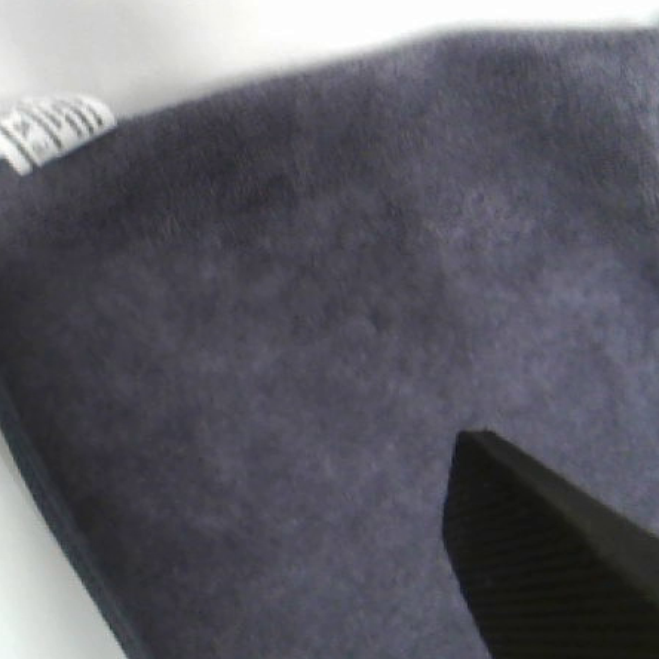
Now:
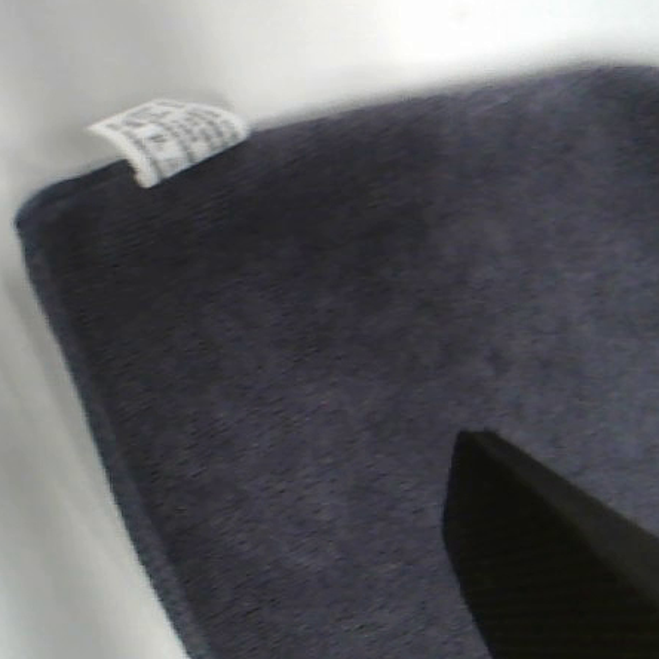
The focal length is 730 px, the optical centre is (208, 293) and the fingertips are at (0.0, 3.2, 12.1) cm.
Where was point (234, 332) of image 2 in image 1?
[126, 307]
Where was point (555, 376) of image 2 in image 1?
[436, 329]
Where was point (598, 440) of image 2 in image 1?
[487, 389]
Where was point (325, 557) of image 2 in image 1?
[230, 517]
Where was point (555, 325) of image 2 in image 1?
[432, 281]
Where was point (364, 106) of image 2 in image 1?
[220, 87]
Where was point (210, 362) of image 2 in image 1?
[104, 338]
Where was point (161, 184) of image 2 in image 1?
[35, 171]
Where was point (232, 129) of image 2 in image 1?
[95, 114]
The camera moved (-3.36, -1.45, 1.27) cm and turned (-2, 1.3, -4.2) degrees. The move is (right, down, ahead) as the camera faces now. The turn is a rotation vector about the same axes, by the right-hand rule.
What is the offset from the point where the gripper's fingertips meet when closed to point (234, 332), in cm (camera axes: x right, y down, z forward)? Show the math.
Same point in image 1: (126, 307)
Lens distortion: small
Corrected for the turn = (126, 307) rotated by (2, -1.3, 4.2) degrees = (109, 275)
Shift in x = 109 − 234 = -125 px
Pixels from centre = 109 − 208 = -99 px
Depth = (focal length × move right − pixels from centre × move ahead) / shift = (730 × (-3.36) − (-99) × 1.27) / (-125) = (-2452.8 − (-125.73)) / (-125) = -2327.07 / (-125) = 18.6 cm
Right of the camera = (x − centre x) × depth / focal length = (234 − 208) × 18.6 / 730 = 0.7 cm
Down from the camera = (y − centre y) × depth / focal length = (332 − 293) × 18.6 / 730 = 1.0 cm
Offset = (right, down, depth) − fingertips = (0.7, 1.0, 18.6) − (0.0, 3.2, 12.1) = (0.7, -2.2, 6.5) cm
Would the fingertips close on that exact spot? no
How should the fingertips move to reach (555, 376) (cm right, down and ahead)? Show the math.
Same point in image 1: (436, 329)
Lens distortion: small
Corrected for the turn = (436, 329) rotated by (2, -1.3, 4.2) degrees = (415, 319)
Shift in x = 415 − 555 = -140 px
Pixels from centre = 415 − 208 = 207 px
Depth = (focal length × move right − pixels from centre × move ahead) / shift = (730 × (-3.36) − 207 × 1.27) / (-140) = (-2452.8 − 262.89) / (-140) = -2715.69 / (-140) = 19.4 cm
Right of the camera = (x − centre x) × depth / focal length = (555 − 208) × 19.4 / 730 = 9.2 cm
Down from the camera = (y − centre y) × depth / focal length = (376 − 293) × 19.4 / 730 = 2.2 cm
Offset = (right, down, depth) − fingertips = (9.2, 2.2, 19.4) − (0.0, 3.2, 12.1) = (9.2, -1.0, 7.3) cm
Would the fingertips close on that exact spot? no
